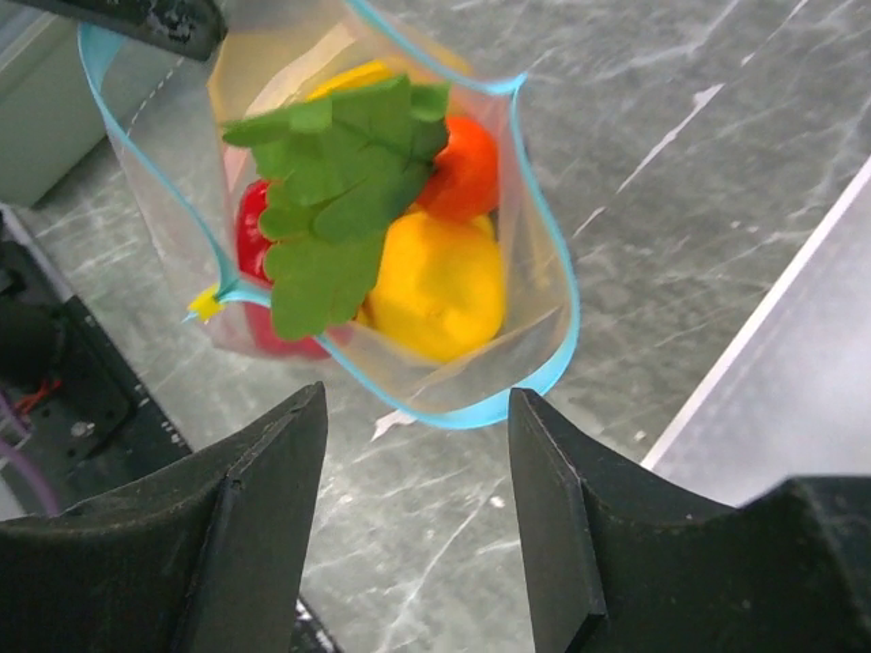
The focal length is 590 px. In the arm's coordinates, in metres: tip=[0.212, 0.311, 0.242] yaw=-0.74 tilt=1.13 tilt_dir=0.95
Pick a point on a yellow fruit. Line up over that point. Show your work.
Yellow fruit: pixel (438, 286)
Going straight down, the gripper lands at: (525, 443)
Error right in the image ≈ -0.023 m
Error up in the image ≈ 0.065 m
Image right, in the arm's axes = (cos(yaw), sin(yaw)) = (cos(-0.74), sin(-0.74)) = (0.738, -0.674)
Image up, in the arm's axes = (-sin(yaw), cos(yaw)) = (0.674, 0.738)
Move = error right × image right + error up × image up = -0.023 × (0.738, -0.674) + 0.065 × (0.674, 0.738) = (0.027, 0.063) m
Goal = tip + move = (0.212, 0.311) + (0.027, 0.063) = (0.239, 0.374) m
Length of the move = √(0.027² + 0.063²) = 0.069 m
Lined up before the move (within 0.02 m)? 0.069 ≥ 0.02, so no
